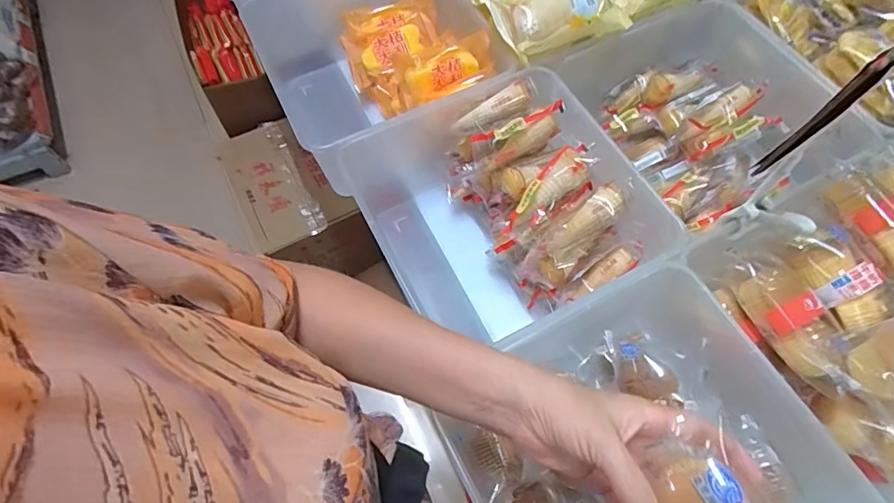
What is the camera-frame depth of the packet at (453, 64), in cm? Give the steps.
Opposite edges: (404, 85), (489, 52)
Actual size across the line of sight ≈ 12.4 cm
Size in pixels = √((489 − 404)² + (85 − 52)²) = 91 px
Focal length ≈ 500 px
Distance = focal length × actual size / size in pixels = 500 × 12.4 / 91 = 68.1 cm
